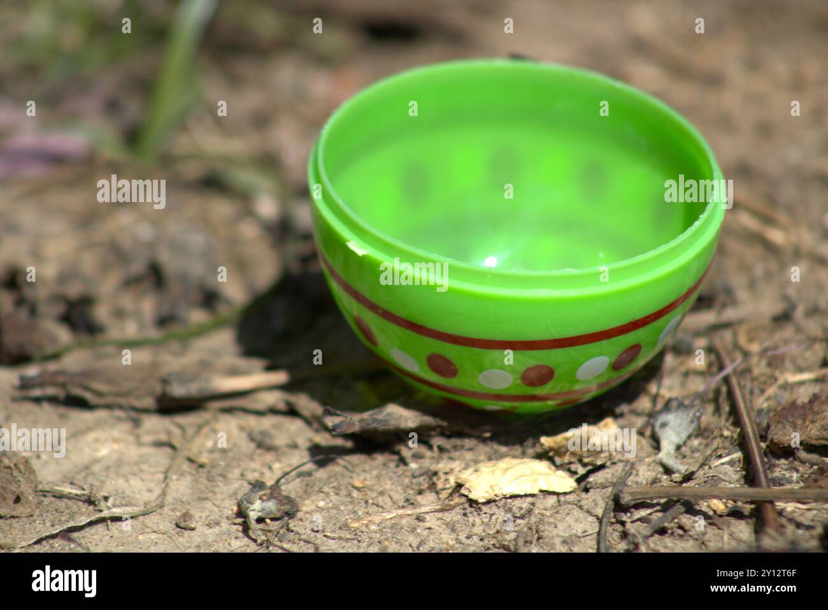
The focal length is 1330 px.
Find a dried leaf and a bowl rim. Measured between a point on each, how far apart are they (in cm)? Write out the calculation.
Dried leaf: pixel (513, 479), depth ≈ 14.1 cm
Bowl rim: pixel (474, 270), depth ≈ 13.0 cm
Gap across the image ≈ 2.2 cm
Depth gap = 14.1 - 13.0 = 1.1 cm
Distance = sqrt(gap across the image^2 + depth gap^2) = sqrt(2.2^2 + 1.1^2) = 2.5 cm
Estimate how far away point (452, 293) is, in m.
0.130
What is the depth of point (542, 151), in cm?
16.4
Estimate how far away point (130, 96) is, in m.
0.209
